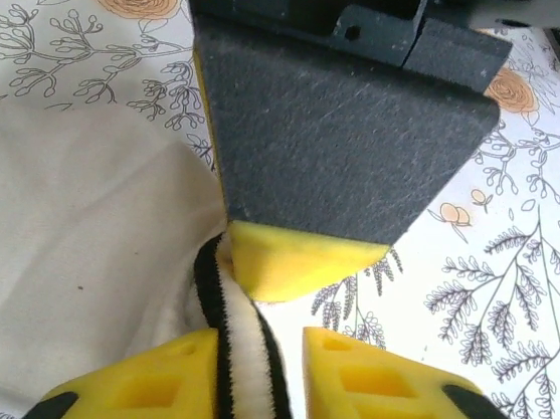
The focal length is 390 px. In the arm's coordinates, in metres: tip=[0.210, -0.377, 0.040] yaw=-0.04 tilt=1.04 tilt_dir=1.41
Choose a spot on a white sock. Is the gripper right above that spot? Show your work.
White sock: pixel (59, 265)
Going straight down, the gripper lands at: (260, 347)
Error right in the image ≈ -0.056 m
Error up in the image ≈ 0.027 m
Image right, in the arm's axes = (cos(yaw), sin(yaw)) = (cos(-0.04), sin(-0.04)) = (0.999, -0.040)
Image up, in the arm's axes = (-sin(yaw), cos(yaw)) = (0.040, 0.999)
Move = error right × image right + error up × image up = -0.056 × (0.999, -0.040) + 0.027 × (0.040, 0.999) = (-0.055, 0.029) m
New position = tip + move = (0.210, -0.377) + (-0.055, 0.029) = (0.155, -0.348) m
Length of the move = √((-0.055)² + 0.029²) = 0.062 m
Lined up (within 0.02 m)? 0.062 ≥ 0.02, so no
